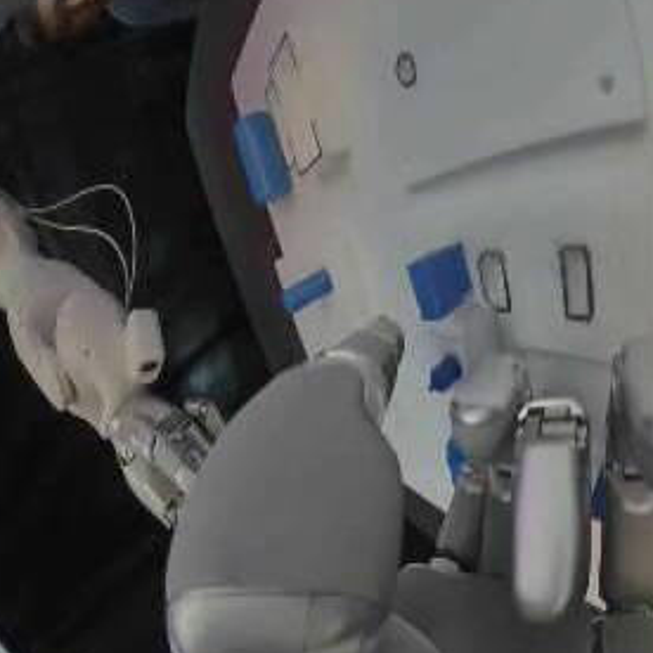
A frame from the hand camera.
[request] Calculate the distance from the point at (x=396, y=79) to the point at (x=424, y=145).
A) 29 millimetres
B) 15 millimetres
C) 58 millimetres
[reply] A
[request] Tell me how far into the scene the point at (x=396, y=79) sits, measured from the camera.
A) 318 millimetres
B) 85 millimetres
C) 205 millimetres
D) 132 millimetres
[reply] D
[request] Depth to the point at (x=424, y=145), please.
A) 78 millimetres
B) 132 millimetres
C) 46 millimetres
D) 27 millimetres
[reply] B
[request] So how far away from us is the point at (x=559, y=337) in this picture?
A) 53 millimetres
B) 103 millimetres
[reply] B
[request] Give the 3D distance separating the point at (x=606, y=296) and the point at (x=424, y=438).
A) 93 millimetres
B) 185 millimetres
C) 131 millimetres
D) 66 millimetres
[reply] B
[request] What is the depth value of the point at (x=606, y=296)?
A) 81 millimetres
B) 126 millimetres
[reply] A
